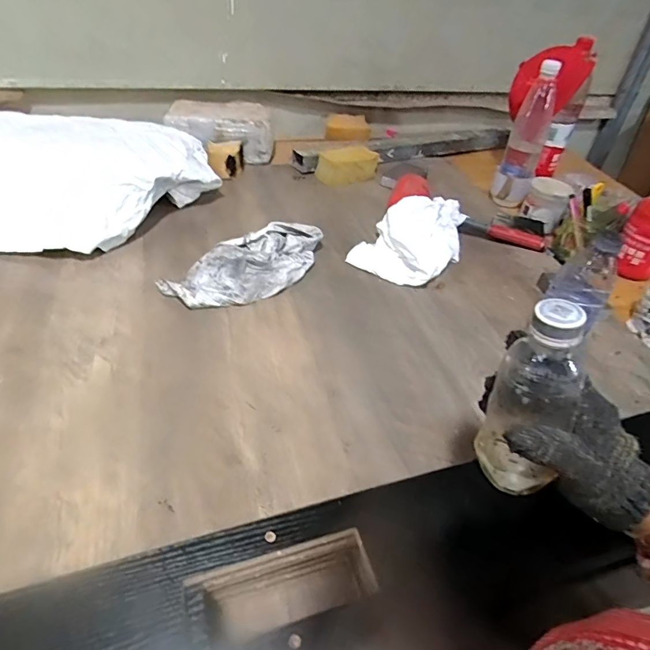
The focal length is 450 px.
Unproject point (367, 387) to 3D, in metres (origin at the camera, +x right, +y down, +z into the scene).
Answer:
(0.056, 0.081, 0.595)

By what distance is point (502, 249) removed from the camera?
897 millimetres

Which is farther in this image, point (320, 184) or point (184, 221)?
point (320, 184)

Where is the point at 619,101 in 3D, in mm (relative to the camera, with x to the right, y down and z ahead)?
(961, -730, 1484)

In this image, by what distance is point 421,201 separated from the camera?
0.785 m

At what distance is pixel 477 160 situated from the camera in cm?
127.3

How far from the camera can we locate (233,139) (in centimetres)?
101.1

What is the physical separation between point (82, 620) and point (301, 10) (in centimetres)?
118.3

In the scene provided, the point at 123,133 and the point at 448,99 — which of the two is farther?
the point at 448,99

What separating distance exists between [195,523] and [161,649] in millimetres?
169

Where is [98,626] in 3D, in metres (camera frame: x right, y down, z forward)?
(-0.142, 0.189, 0.286)

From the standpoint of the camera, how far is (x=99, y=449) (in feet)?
1.620

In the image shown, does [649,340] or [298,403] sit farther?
[649,340]

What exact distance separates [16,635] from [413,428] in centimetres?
41.2

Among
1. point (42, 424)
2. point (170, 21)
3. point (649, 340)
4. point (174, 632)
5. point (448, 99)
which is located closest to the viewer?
point (174, 632)

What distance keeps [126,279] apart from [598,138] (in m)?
1.606

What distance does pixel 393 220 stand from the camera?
78.3 cm

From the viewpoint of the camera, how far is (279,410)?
55.0 cm

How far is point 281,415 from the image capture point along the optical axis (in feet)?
1.787

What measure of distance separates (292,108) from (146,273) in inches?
27.86

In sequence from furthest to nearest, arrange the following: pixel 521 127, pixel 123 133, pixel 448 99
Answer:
pixel 448 99 → pixel 521 127 → pixel 123 133

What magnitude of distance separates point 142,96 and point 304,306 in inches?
30.17

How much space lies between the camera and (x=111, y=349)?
23.76 inches
